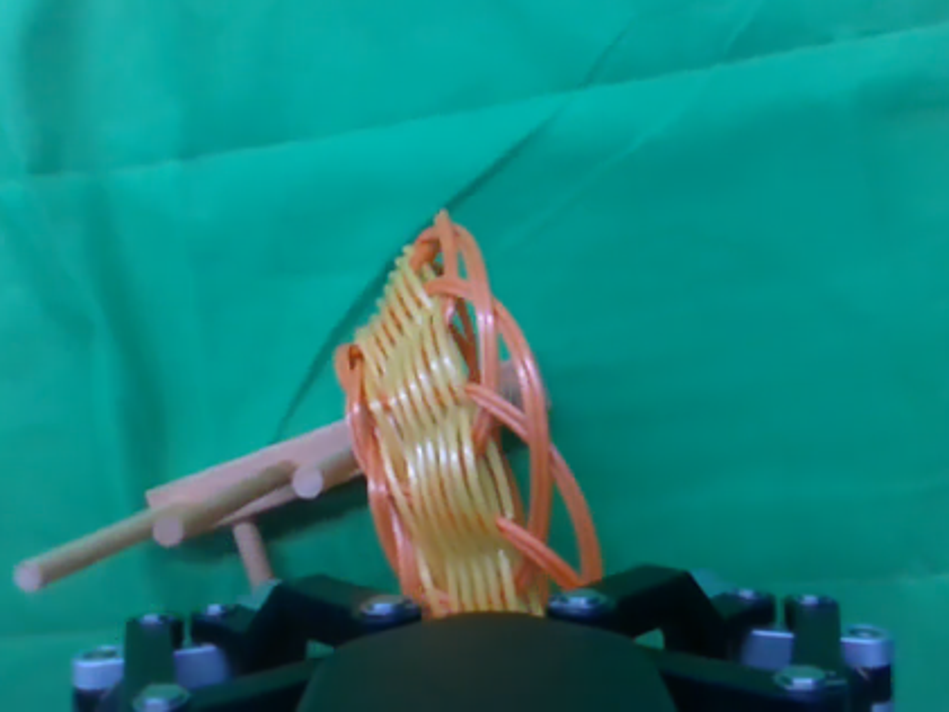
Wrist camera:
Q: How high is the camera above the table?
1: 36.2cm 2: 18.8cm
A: 1
